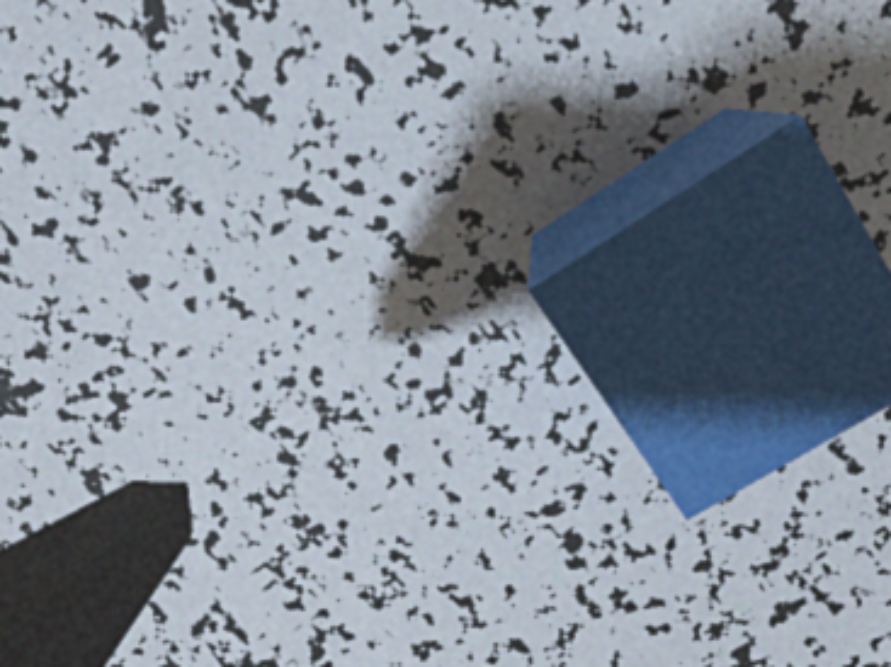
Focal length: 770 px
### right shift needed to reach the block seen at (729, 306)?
Yes.

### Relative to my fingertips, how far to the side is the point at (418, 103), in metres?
Left 0.030 m.

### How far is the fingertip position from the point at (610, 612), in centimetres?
6.5 cm.

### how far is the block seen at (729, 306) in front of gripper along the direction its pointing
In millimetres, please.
7 mm.

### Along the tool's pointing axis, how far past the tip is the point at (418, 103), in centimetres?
4.4 cm.

